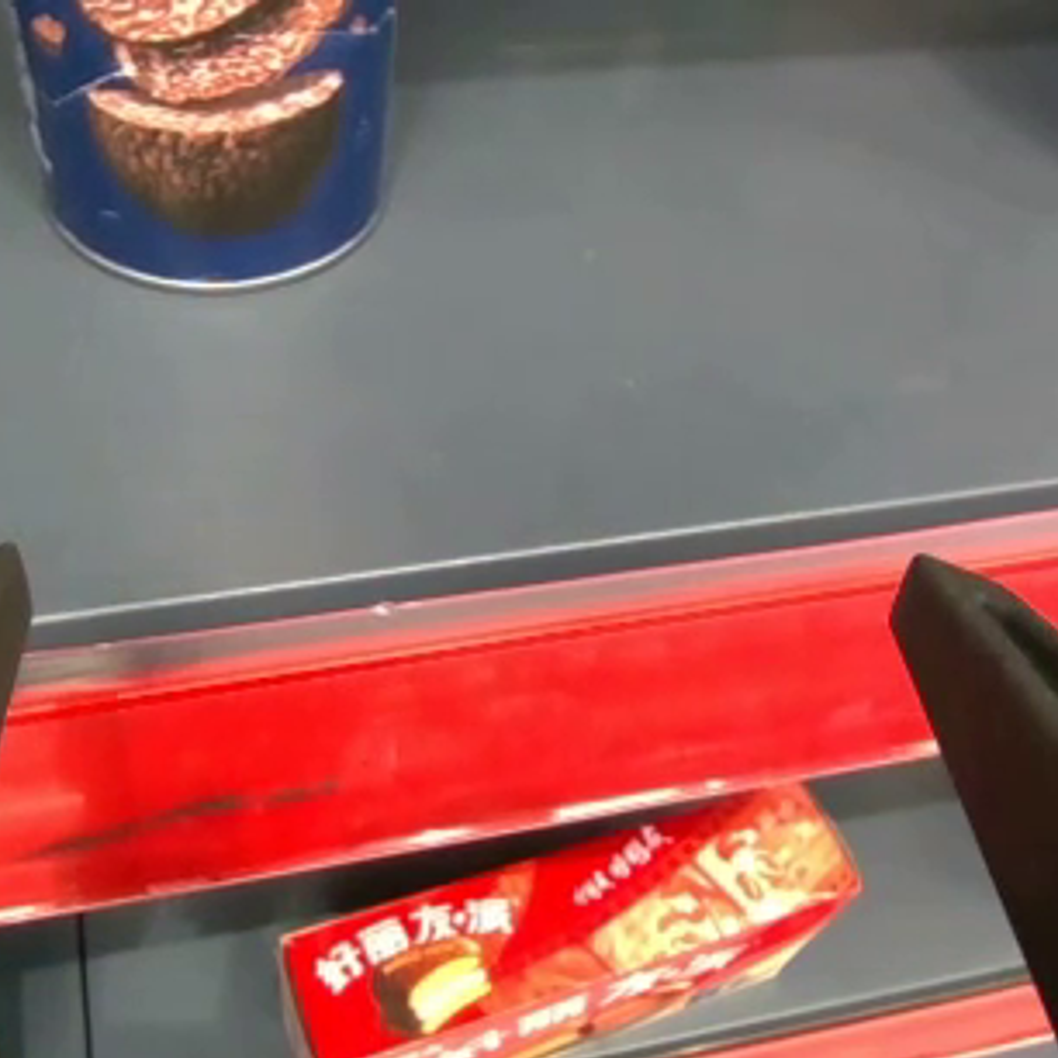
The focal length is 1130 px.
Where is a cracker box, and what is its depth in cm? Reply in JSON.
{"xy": [451, 983], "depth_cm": 42.9}
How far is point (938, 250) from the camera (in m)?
0.220
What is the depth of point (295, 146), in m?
0.189
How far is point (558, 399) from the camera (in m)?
0.196
